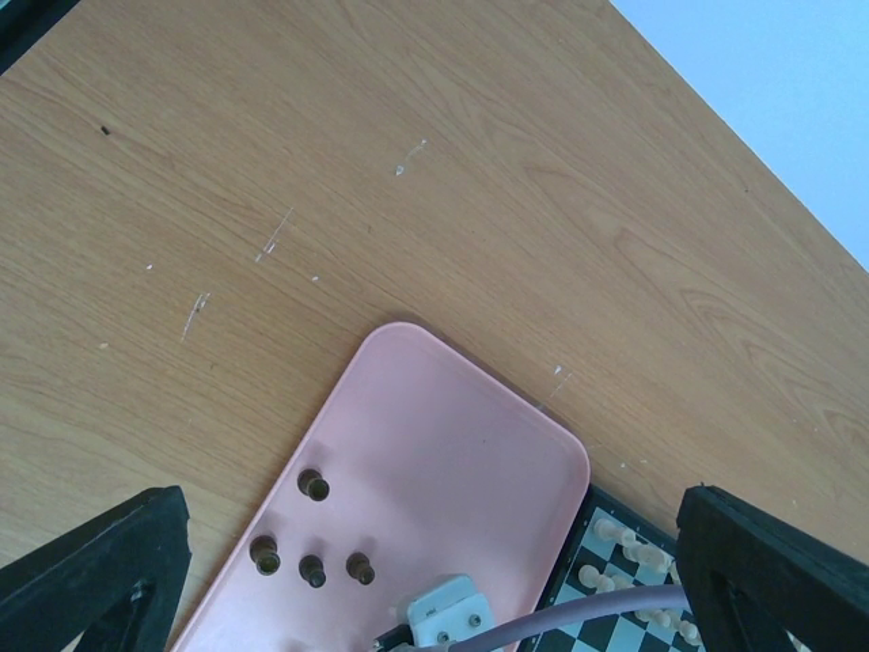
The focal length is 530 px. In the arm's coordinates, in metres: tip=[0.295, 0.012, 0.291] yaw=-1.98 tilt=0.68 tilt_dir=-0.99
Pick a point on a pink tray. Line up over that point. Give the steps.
Pink tray: pixel (454, 478)
Where the gripper would land: (260, 429)
Gap right in the picture ≈ 0.139 m
Gap up in the picture ≈ -0.040 m
Picture right, in the arm's axes = (cos(yaw), sin(yaw)) = (cos(-1.98), sin(-1.98)) = (-0.398, -0.917)
Picture up, in the arm's axes = (-sin(yaw), cos(yaw)) = (0.917, -0.398)
Move = gap right · picture right + gap up · picture up = 0.139 · (-0.398, -0.917) + (-0.040) · (0.917, -0.398) = (-0.092, -0.112) m
Target = tip + move = (0.295, 0.012) + (-0.092, -0.112) = (0.203, -0.100) m
Distance to move = √((-0.092)² + (-0.112)²) = 0.145 m
Lined up before moving (within 0.02 m)? 0.145 ≥ 0.02, so no
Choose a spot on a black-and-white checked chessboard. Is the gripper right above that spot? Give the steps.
Black-and-white checked chessboard: pixel (617, 630)
Where the gripper would land: (260, 429)
Gap right in the picture ≈ 0.280 m
Gap up in the picture ≈ -0.168 m
Picture right, in the arm's axes = (cos(yaw), sin(yaw)) = (cos(-1.98), sin(-1.98)) = (-0.398, -0.917)
Picture up, in the arm's axes = (-sin(yaw), cos(yaw)) = (0.917, -0.398)
Move = gap right · picture right + gap up · picture up = 0.280 · (-0.398, -0.917) + (-0.168) · (0.917, -0.398) = (-0.265, -0.190) m
Target = tip + move = (0.295, 0.012) + (-0.265, -0.190) = (0.030, -0.178) m
Distance to move = √((-0.265)² + (-0.190)²) = 0.326 m
Lined up (within 0.02 m)? 0.326 ≥ 0.02, so no
